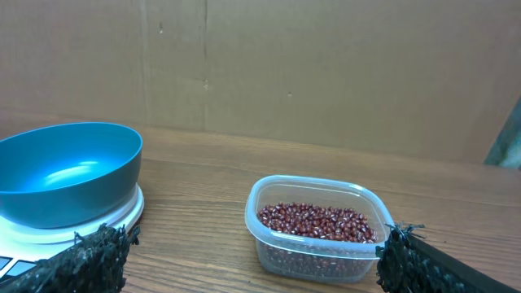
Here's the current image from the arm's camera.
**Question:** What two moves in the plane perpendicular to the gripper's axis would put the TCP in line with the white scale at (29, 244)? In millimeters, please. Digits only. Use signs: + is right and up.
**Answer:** [-240, -137]

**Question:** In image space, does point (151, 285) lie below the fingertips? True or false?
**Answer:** True.

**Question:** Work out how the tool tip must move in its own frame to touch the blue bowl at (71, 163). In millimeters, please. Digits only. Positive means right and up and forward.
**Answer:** [-270, -108, 257]

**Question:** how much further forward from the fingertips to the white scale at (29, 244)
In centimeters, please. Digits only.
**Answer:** 13.3

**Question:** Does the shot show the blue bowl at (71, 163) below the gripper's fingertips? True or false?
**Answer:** False.

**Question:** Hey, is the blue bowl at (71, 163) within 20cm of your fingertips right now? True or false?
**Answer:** False.

